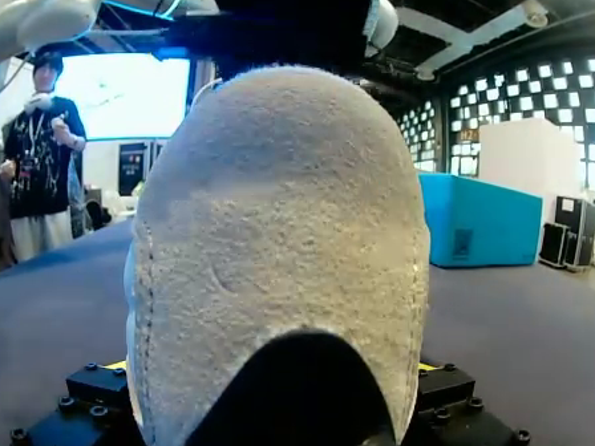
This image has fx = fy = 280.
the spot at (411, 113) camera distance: 6.59 metres
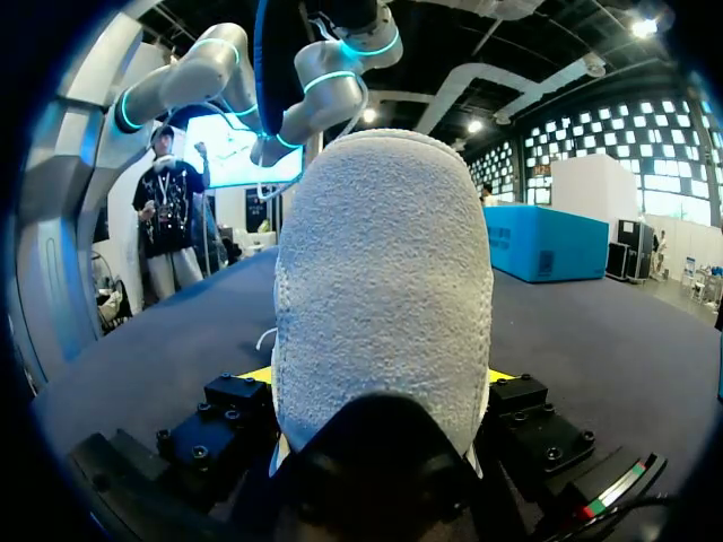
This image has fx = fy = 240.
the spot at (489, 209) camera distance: 0.50 metres
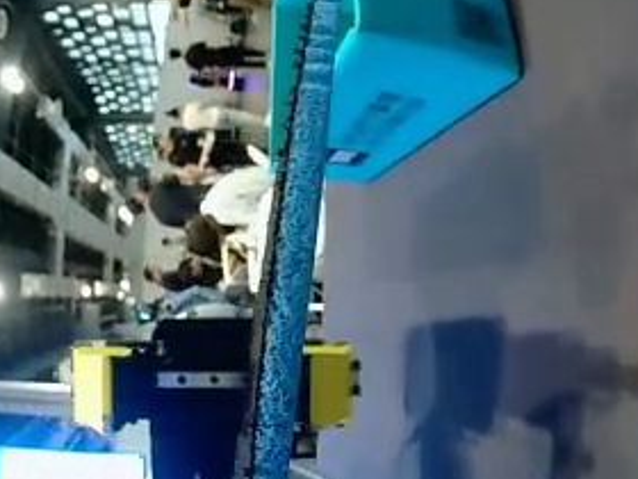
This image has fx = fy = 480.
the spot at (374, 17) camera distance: 0.32 metres
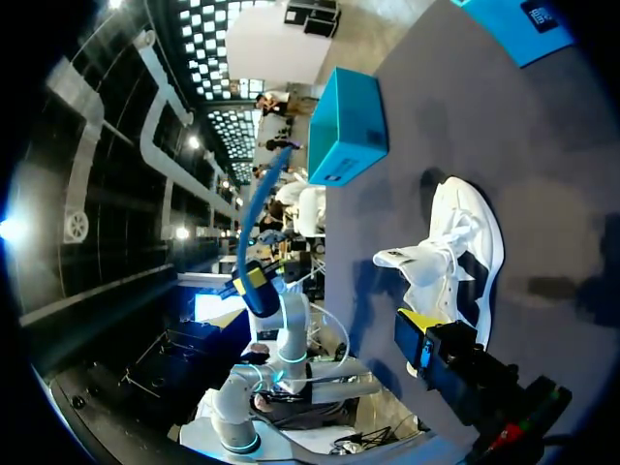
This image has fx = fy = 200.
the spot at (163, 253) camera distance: 4.72 metres
